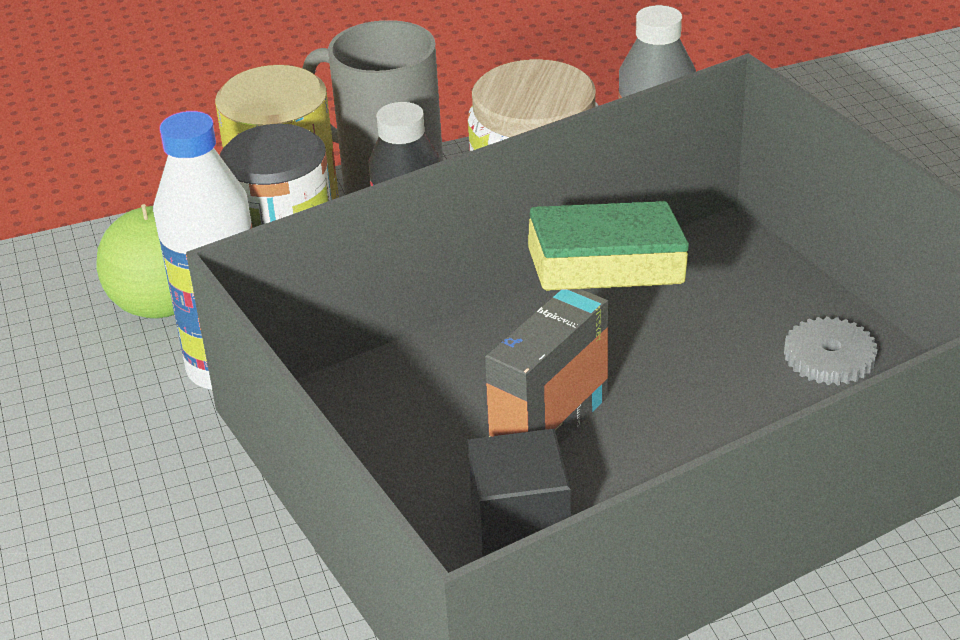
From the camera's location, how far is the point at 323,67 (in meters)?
2.632

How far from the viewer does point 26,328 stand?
1076 mm

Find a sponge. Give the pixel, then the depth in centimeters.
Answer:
(607,245), 94.0 centimeters

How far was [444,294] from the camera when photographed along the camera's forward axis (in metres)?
1.045

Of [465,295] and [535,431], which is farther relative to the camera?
[465,295]

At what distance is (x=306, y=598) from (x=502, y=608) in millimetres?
164

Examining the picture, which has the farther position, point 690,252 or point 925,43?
point 925,43

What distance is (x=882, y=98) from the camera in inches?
49.41

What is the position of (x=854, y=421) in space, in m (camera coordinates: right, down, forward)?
(0.189, 0.051, 0.823)

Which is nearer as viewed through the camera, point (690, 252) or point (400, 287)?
point (400, 287)

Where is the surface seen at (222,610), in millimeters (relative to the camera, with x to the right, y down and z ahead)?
(-138, 156, 875)

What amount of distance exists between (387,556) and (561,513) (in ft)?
0.412

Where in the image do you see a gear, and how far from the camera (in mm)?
[824, 362], 995 mm

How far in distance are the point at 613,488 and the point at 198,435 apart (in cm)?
25.3

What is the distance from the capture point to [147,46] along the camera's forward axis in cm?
271.3

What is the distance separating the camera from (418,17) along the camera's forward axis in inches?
108.32

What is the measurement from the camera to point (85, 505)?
0.943m

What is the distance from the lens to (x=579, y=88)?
105.5cm

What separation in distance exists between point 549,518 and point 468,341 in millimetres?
194
